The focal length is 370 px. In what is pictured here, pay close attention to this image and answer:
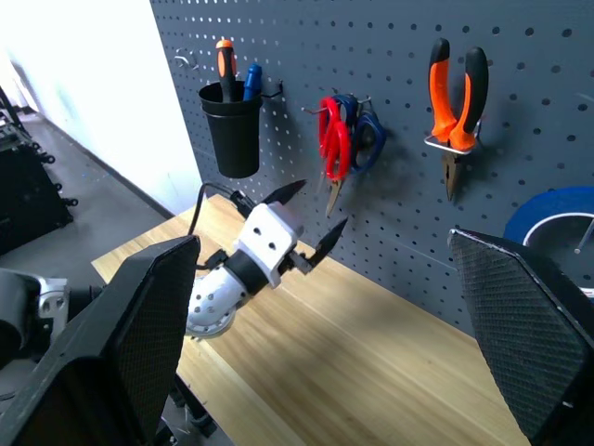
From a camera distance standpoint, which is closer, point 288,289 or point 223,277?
point 223,277

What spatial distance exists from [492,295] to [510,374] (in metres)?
0.017

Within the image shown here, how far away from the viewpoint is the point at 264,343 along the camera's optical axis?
0.500 metres

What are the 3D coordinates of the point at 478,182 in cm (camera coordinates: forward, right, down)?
(35.5, 18.2, -3.9)

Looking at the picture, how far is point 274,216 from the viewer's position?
361 mm

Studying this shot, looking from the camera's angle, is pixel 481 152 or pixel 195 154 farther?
pixel 195 154

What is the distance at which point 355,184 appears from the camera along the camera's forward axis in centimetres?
49.7

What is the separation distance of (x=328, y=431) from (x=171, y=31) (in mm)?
650

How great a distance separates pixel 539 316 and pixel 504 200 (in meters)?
0.320

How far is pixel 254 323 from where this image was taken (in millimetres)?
529

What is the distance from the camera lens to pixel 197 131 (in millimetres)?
759

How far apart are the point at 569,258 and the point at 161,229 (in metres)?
0.655

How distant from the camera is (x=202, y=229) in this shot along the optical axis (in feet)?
2.326

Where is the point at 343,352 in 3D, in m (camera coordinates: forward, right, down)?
(0.472, 0.067, 0.169)

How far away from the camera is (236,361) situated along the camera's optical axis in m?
0.482

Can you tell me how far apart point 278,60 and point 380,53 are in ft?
0.521

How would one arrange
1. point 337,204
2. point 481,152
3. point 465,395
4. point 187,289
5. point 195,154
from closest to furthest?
point 187,289, point 481,152, point 465,395, point 337,204, point 195,154

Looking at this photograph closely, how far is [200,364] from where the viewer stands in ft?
1.588

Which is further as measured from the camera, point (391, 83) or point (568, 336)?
point (391, 83)

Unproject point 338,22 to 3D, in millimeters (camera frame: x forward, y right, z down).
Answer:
(381, 48, -209)

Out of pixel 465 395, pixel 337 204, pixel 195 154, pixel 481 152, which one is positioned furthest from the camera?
pixel 195 154

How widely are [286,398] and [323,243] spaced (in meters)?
0.189

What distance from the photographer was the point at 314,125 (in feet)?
1.603
